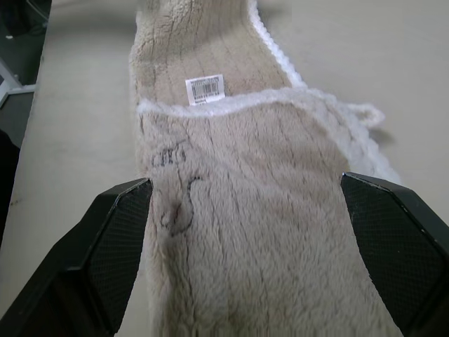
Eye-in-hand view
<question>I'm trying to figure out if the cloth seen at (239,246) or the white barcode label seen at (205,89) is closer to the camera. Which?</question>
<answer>That would be the cloth.</answer>
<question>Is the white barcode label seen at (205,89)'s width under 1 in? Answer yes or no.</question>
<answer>Yes.</answer>
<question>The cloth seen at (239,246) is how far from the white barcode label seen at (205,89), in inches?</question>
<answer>About 4 in.</answer>
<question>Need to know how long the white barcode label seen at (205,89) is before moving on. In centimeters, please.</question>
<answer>Looks like 2 cm.</answer>
